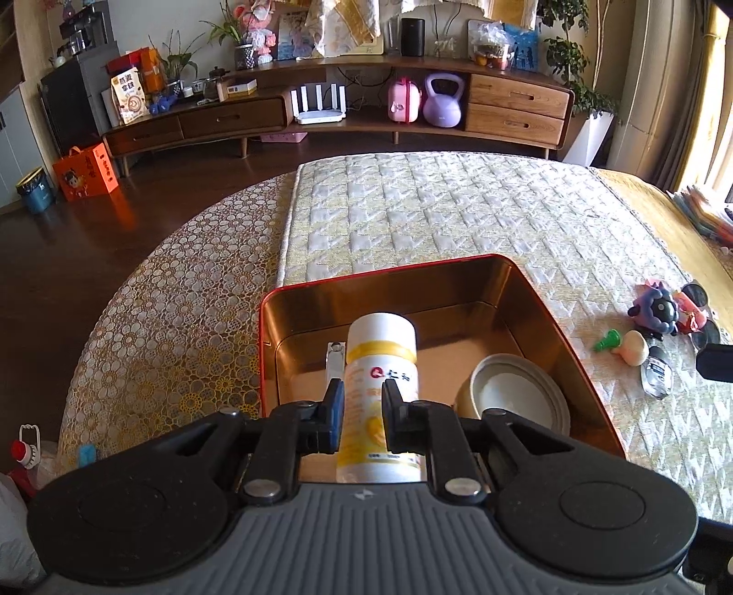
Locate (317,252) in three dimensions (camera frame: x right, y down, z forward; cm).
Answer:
(-4.5, -5.2, 33.8)

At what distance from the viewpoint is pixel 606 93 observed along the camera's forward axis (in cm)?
119.2

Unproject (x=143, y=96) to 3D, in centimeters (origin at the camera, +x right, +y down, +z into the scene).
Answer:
(-126.7, -120.6, 140.7)

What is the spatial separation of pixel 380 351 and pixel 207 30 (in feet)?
6.69

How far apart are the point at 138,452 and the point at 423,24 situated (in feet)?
6.05

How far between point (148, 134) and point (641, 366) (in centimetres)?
209.4

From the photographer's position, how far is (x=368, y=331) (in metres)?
0.21

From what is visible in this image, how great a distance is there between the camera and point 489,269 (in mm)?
242

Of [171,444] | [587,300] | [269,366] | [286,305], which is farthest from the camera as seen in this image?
[587,300]

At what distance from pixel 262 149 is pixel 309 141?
257 millimetres

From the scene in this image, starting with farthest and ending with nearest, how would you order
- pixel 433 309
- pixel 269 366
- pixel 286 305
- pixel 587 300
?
1. pixel 587 300
2. pixel 433 309
3. pixel 286 305
4. pixel 269 366

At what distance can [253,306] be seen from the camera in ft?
0.98

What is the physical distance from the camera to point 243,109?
1368 mm

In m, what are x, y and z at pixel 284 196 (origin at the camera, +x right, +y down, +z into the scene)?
(-0.100, -0.140, 0.420)

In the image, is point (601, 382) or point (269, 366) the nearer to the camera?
point (269, 366)

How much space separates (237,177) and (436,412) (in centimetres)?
161.7

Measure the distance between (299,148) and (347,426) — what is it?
171.3 cm

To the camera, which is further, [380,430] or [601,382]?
[601,382]

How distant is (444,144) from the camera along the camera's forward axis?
1.52 m

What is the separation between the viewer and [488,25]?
1087mm

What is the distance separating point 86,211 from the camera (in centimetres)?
144.2

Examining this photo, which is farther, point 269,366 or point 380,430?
point 269,366

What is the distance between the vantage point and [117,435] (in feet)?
0.69
